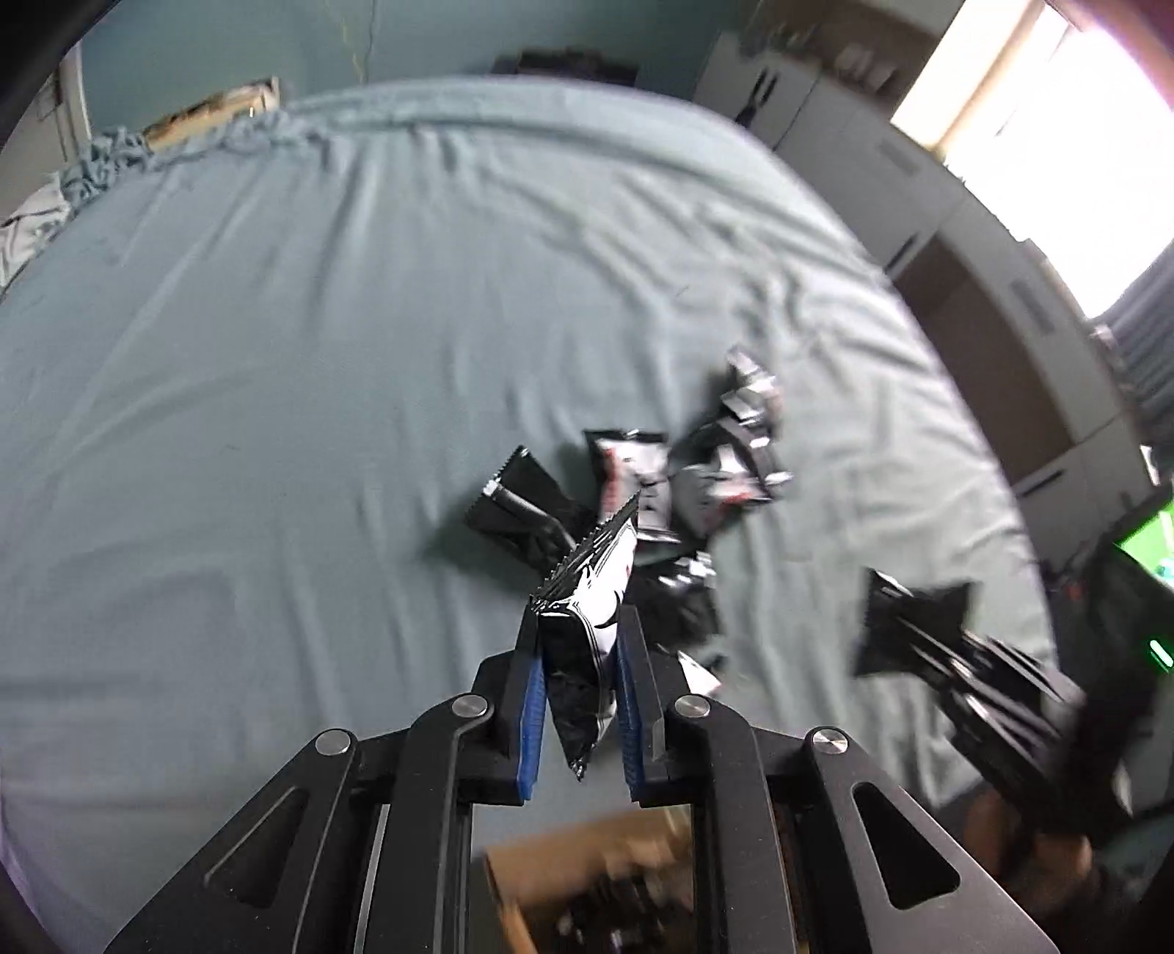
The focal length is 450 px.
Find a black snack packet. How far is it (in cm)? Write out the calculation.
Location: (523, 508)
Opposite edges: (504, 547), (557, 484)
Apparent span = sqrt((557 - 504)**2 + (547 - 484)**2) = 82 px
Physical span ~ 4.4 cm
Distance from the camera = focal length * physical span / apparent span = 450 * 4.4 / 82 = 24.1 cm
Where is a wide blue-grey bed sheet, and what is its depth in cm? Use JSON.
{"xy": [271, 362], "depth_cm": 25.4}
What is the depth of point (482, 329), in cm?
30.6
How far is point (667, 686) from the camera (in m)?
0.08
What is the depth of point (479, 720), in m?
0.07
